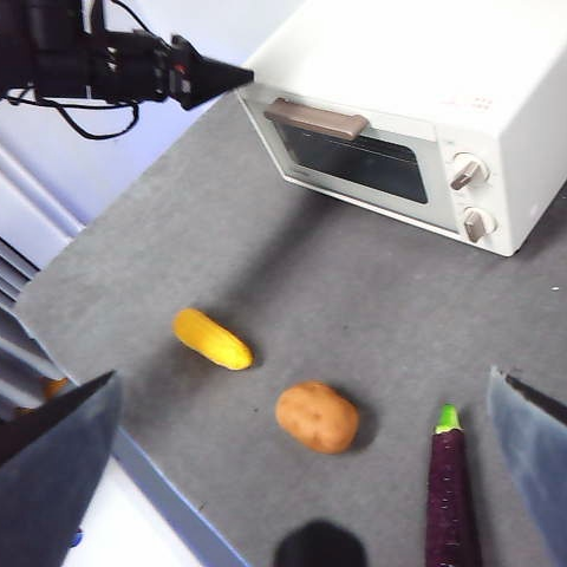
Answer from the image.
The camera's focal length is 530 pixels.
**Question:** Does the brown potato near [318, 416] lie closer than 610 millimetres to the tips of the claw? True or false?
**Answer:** true

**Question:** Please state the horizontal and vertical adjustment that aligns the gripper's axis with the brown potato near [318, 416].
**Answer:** right 6 millimetres, down 239 millimetres

